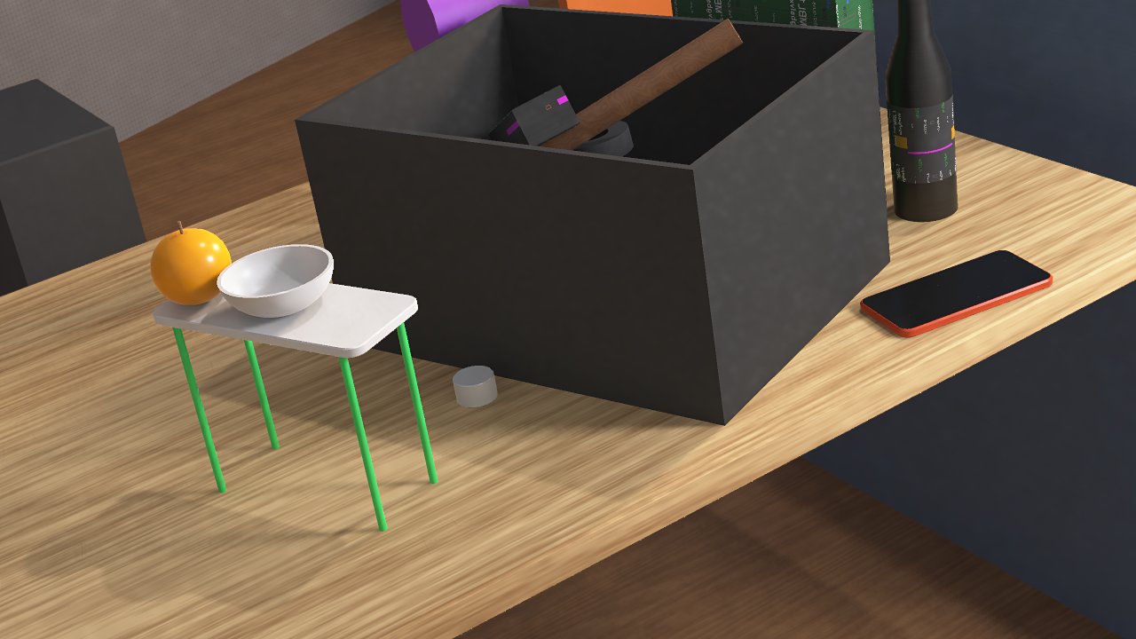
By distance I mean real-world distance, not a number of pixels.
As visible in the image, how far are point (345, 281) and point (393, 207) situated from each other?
114 mm

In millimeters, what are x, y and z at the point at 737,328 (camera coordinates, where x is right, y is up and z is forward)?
(132, -7, 1378)

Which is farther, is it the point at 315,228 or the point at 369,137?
the point at 315,228

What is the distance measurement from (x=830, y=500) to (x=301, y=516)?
119.8 centimetres

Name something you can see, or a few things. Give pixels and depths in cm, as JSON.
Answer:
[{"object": "phone", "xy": [955, 293], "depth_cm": 150.6}, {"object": "cylinder", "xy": [475, 386], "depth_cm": 146.0}]

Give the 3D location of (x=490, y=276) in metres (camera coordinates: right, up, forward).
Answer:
(-0.064, 0.036, 1.460)

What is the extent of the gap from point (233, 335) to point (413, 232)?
23.9 centimetres

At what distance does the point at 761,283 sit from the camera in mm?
1400

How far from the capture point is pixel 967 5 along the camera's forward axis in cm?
189.6

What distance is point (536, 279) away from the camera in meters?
1.43

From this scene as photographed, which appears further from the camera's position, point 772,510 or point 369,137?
point 772,510

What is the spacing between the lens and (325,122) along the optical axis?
149.2 centimetres

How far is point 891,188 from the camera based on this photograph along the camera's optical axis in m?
1.73

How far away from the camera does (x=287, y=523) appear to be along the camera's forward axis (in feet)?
4.44

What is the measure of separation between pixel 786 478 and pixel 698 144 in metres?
0.93

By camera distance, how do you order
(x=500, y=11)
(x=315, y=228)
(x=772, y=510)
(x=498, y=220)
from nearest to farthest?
(x=498, y=220) → (x=500, y=11) → (x=315, y=228) → (x=772, y=510)

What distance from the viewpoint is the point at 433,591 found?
124.7 cm

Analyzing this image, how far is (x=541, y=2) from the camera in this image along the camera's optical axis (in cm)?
462.8
